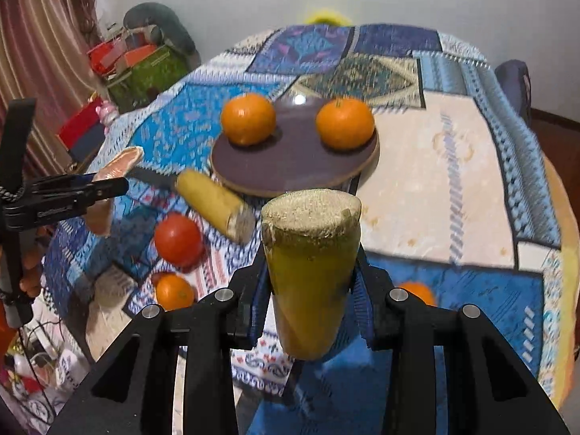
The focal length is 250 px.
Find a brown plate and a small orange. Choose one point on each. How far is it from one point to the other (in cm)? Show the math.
Brown plate: pixel (291, 161), depth ≈ 27.0 cm
Small orange: pixel (247, 119), depth ≈ 26.3 cm
Gap across the image ≈ 6.8 cm
Depth gap = 27.0 - 26.3 = 0.7 cm
Total distance = sqrt(gap across the image^2 + depth gap^2) = sqrt(6.8^2 + 0.7^2) = 6.8 cm
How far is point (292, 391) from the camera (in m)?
0.128
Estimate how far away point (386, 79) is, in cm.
38.2
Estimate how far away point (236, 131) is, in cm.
26.9
